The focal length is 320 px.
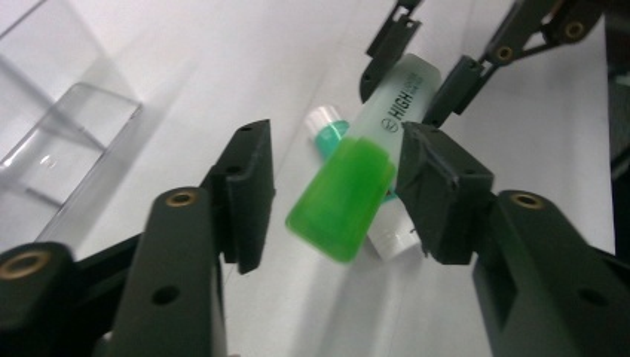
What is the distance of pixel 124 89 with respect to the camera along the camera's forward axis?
0.711ft

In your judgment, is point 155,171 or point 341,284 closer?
point 341,284

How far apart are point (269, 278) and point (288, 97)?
0.124 metres

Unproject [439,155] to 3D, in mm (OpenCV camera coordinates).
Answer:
(33, -6, 85)

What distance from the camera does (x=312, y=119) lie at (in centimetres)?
19.2

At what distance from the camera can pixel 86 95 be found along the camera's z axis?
224 mm

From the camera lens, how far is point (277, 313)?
0.542 ft

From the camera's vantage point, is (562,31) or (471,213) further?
(562,31)

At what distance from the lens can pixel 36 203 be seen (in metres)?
0.188

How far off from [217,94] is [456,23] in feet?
0.664

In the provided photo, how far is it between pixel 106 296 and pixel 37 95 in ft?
0.467

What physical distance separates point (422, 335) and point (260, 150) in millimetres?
133

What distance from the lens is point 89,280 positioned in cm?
6.5

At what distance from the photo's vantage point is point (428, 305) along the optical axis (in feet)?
0.549

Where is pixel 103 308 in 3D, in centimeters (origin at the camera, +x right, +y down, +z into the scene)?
(-4.2, 2.6, 6.3)

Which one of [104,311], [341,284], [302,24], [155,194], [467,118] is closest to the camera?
[104,311]

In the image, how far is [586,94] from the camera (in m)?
0.231

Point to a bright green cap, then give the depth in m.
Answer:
(342, 201), 0.101 m
